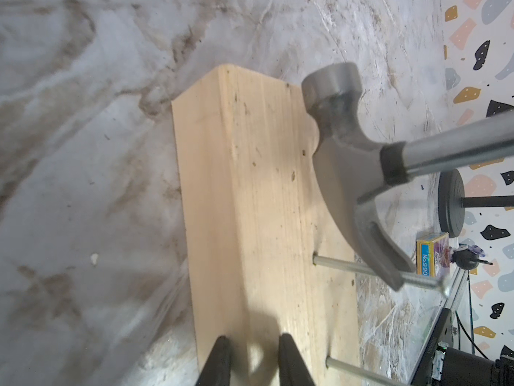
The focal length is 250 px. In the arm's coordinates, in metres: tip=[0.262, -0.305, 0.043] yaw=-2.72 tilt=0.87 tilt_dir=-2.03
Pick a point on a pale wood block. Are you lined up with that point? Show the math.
Pale wood block: pixel (259, 222)
Spot straight below the gripper: (253, 347)
Gap right in the picture ≈ -0.002 m
Gap up in the picture ≈ 0.045 m
Picture right, in the arm's axes = (cos(yaw), sin(yaw)) = (cos(-2.72), sin(-2.72)) = (-0.912, -0.409)
Picture up, in the arm's axes = (-sin(yaw), cos(yaw)) = (0.409, -0.912)
Move = gap right · picture right + gap up · picture up = -0.002 · (-0.912, -0.409) + 0.045 · (0.409, -0.912) = (0.020, -0.040) m
New position = tip + move = (0.262, -0.305) + (0.020, -0.040) = (0.282, -0.345) m
Distance to move = √(0.020² + (-0.040)²) = 0.045 m
Lined up (within 0.02 m)? 0.045 ≥ 0.02, so no
